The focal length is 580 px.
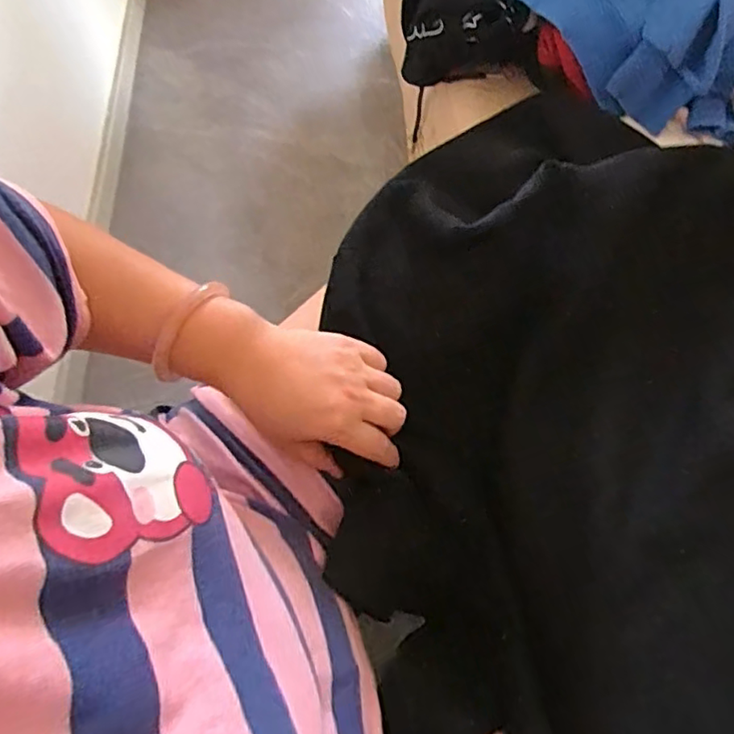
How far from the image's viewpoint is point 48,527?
25.0 cm

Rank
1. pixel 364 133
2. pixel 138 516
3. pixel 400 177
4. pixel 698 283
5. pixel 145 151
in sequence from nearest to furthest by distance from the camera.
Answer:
pixel 138 516 → pixel 698 283 → pixel 400 177 → pixel 364 133 → pixel 145 151

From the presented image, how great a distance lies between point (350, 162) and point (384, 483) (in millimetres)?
716

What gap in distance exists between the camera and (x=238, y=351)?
0.390 meters

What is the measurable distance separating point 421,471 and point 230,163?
840 mm

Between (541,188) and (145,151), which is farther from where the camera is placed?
(145,151)

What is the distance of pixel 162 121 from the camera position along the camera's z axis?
1.154 metres

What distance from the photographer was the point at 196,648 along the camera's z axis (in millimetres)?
295

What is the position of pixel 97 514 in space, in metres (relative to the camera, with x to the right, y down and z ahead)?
(-0.104, 0.054, 0.267)

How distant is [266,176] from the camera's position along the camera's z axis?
105.7 cm

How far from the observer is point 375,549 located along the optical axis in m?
0.468

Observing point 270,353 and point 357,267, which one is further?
point 357,267

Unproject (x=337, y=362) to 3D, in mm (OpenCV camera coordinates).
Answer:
(-17, -7, 416)

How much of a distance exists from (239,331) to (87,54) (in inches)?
38.39

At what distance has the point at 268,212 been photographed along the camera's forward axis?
40.65 inches

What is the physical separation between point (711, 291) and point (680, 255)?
3.6 centimetres

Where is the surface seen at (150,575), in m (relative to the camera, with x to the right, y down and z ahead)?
(-0.087, 0.083, 0.283)

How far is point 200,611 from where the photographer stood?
303 mm

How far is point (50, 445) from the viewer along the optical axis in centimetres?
26.9

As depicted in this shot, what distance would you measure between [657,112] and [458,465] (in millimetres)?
393

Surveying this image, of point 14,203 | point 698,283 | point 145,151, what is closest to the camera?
point 14,203

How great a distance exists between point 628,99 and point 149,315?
0.472m

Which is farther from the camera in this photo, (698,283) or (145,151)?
(145,151)
